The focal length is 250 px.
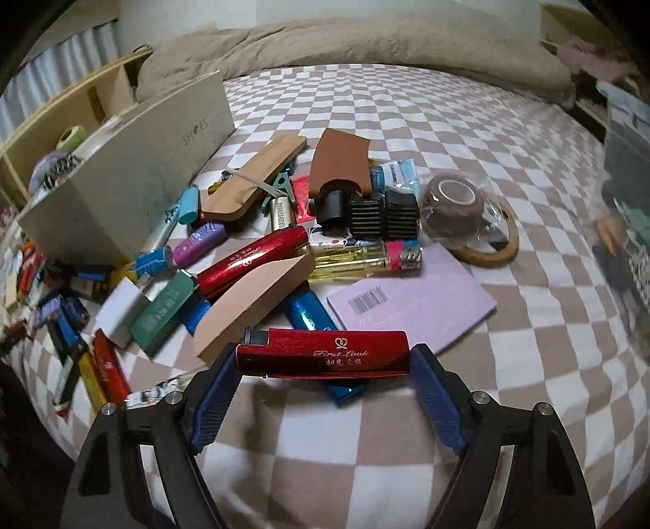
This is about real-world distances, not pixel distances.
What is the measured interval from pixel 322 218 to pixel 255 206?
3.17 inches

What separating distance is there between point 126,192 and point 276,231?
0.510 ft

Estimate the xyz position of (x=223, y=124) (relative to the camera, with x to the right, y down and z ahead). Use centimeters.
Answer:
(-16.3, -24.4, 31.4)

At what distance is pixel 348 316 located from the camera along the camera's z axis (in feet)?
0.472

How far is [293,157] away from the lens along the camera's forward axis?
255mm

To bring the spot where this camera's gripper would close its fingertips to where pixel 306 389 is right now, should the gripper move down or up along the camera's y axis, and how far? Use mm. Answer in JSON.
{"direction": "down", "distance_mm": 21}

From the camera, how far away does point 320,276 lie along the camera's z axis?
164mm

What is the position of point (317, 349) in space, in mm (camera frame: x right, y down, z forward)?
(-4, 30, 106)

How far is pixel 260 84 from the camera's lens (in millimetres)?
543

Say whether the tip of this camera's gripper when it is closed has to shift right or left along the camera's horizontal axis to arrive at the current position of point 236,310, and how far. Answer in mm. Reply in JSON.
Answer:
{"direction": "left", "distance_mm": 53}

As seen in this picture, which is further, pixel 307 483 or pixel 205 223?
pixel 205 223

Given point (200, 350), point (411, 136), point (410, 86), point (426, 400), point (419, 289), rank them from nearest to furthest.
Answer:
point (426, 400), point (200, 350), point (419, 289), point (411, 136), point (410, 86)

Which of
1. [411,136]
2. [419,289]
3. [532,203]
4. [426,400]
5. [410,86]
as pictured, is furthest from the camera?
[410,86]

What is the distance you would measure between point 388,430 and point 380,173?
7.94 inches

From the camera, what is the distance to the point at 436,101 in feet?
1.269

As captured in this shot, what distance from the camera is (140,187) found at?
0.180m

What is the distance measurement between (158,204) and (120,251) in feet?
0.229

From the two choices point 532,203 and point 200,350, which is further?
point 532,203

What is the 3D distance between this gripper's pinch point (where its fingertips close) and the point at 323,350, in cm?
2.4

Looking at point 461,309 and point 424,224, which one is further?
point 424,224

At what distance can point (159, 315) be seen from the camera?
0.484ft

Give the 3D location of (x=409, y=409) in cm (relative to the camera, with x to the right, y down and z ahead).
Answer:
(4.2, 6.6, 11.1)

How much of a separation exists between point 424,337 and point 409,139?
10.57 inches

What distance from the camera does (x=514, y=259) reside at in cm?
16.4

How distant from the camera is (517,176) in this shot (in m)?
0.230

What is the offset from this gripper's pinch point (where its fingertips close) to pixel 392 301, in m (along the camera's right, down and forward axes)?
(0.038, -0.024, 0.018)

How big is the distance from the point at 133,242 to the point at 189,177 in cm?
12.0
